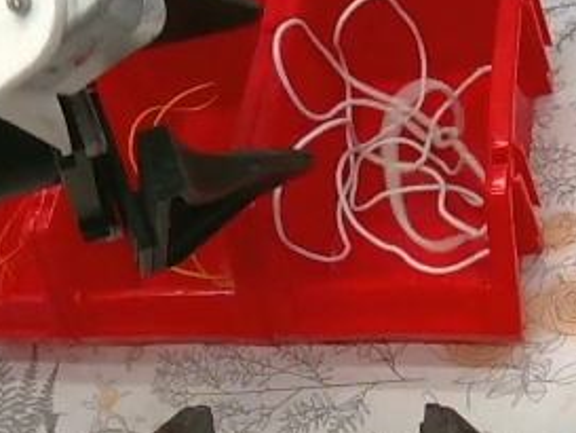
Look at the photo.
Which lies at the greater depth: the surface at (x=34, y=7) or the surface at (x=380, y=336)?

the surface at (x=380, y=336)

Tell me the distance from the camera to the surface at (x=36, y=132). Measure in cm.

approximately 25.1 cm

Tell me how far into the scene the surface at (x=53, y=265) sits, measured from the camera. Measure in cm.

approximately 43.2 cm

